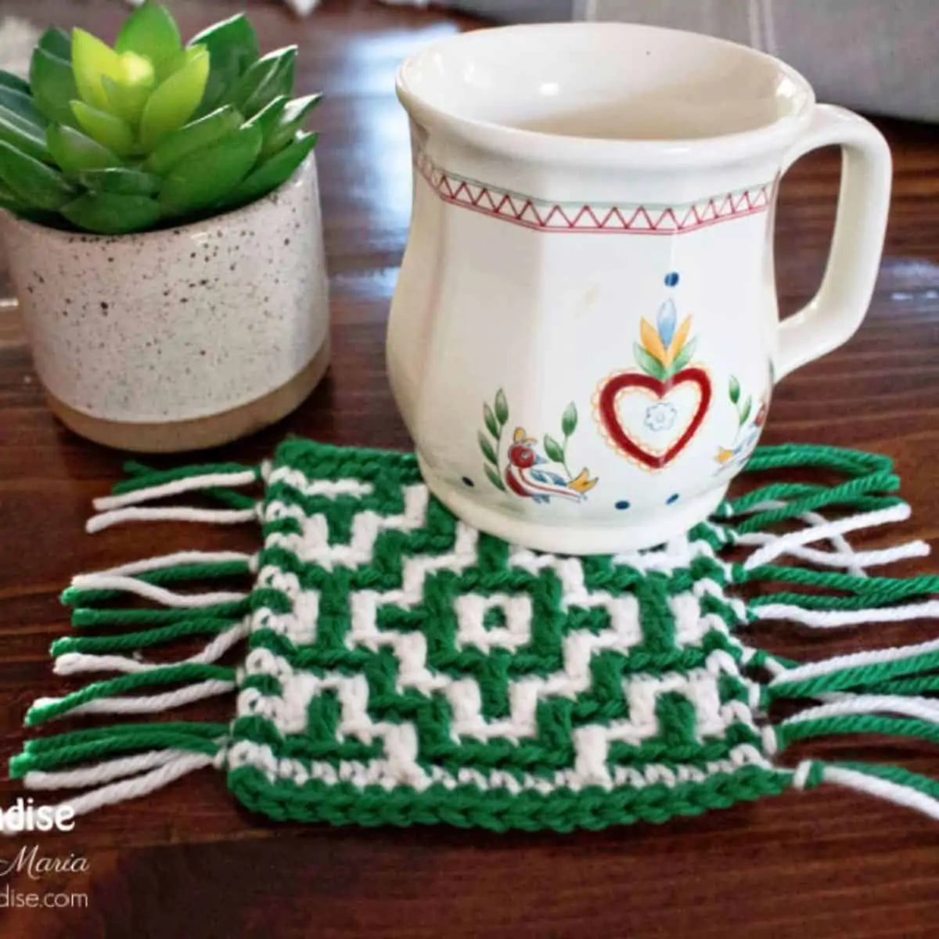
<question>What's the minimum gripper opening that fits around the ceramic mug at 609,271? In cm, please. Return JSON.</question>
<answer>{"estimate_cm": 11.7}</answer>
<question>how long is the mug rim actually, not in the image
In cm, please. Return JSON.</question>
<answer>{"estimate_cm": 8.1}</answer>
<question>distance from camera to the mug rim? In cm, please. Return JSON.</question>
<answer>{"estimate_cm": 30.8}</answer>
